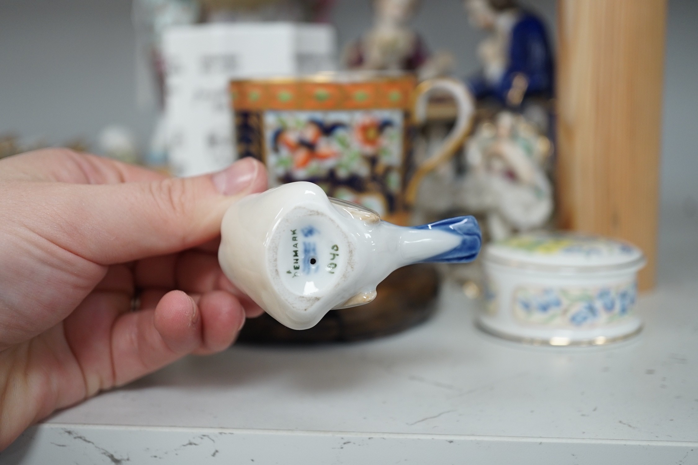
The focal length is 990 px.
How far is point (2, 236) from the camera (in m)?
0.313
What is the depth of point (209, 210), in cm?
33.4
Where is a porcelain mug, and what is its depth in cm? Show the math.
Pixel: (345, 132)
Edges: (236, 122), (458, 145)
Span in the image = √((458 - 236)² + (145 - 122)²) = 223 px
Real span ≈ 9.0 cm
Depth = focal length × real span / span in the image = 990 × 9.0 / 223 = 40.0 cm
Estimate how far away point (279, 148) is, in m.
0.394
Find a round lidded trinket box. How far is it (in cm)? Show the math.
Pixel: (560, 290)
Edges: (485, 288), (636, 290)
Span in the image = √((636 - 485)² + (290 - 288)²) = 151 px
Real span ≈ 5.9 cm
Depth = focal length × real span / span in the image = 990 × 5.9 / 151 = 38.7 cm
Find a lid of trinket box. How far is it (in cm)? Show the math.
Pixel: (564, 253)
Edges: (486, 250), (643, 256)
Span in the image = √((643 - 486)² + (256 - 250)²) = 157 px
Real span ≈ 6.2 cm
Depth = focal length × real span / span in the image = 990 × 6.2 / 157 = 39.1 cm
